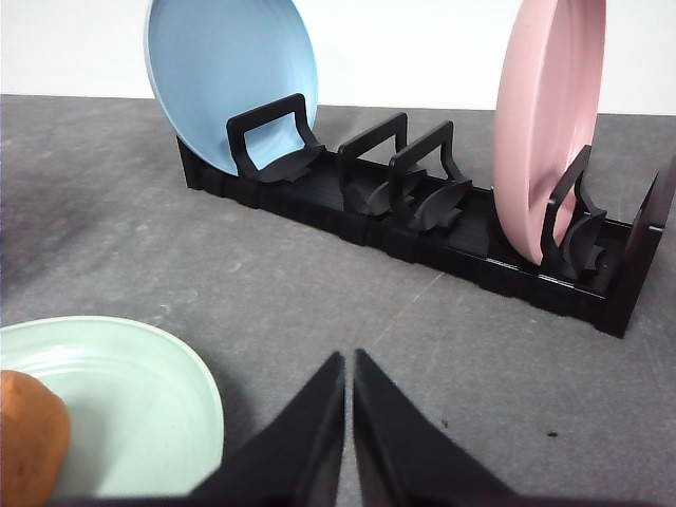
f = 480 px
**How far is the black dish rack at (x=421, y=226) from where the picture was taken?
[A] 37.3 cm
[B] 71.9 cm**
[A]

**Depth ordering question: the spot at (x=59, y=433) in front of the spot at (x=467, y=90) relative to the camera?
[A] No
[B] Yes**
[B]

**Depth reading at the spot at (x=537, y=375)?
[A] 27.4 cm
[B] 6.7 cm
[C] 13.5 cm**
[A]

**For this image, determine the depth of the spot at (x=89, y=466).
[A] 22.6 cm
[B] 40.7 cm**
[A]

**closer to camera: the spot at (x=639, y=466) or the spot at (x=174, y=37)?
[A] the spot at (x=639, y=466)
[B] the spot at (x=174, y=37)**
[A]

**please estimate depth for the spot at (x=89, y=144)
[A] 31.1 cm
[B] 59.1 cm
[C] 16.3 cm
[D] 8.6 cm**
[B]

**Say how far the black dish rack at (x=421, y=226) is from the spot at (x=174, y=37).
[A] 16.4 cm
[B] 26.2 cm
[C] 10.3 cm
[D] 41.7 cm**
[B]

